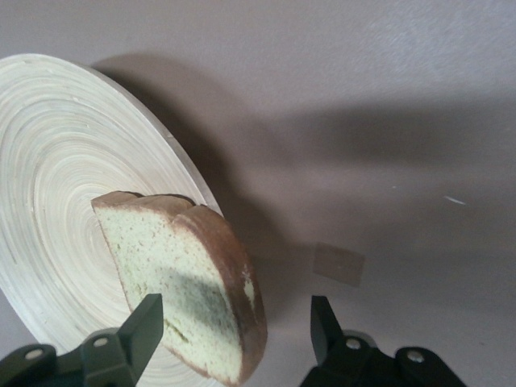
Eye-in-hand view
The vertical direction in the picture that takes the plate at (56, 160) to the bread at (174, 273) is down.
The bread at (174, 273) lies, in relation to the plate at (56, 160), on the right side of it in the image.
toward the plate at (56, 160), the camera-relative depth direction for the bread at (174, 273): farther
